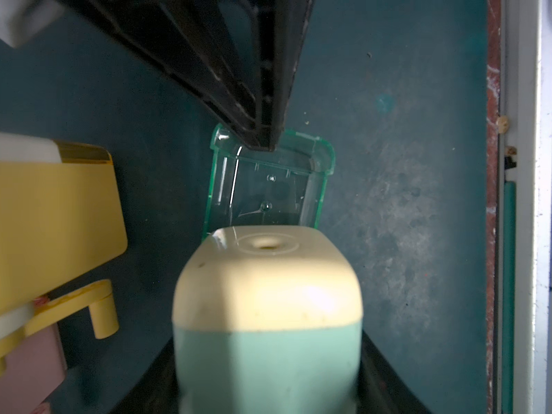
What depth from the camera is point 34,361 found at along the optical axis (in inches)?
5.13

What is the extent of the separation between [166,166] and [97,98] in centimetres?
5.3

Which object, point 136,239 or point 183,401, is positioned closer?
point 183,401

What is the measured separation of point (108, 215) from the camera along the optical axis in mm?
123

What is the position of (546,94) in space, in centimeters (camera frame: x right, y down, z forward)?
(14.1, -5.5, 12.0)

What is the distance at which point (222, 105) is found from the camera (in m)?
0.082

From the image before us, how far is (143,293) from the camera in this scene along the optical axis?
0.466 feet

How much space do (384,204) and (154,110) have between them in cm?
13.8

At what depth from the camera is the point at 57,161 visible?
0.323 ft

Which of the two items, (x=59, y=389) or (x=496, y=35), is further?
(x=59, y=389)

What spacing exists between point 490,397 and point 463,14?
20.3 centimetres

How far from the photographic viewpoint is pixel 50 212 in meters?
0.094

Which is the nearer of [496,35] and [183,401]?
[183,401]

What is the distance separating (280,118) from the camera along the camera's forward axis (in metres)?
0.084

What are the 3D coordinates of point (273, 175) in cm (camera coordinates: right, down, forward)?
(-0.2, -1.7, 13.1)

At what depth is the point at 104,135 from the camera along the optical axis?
0.433 ft
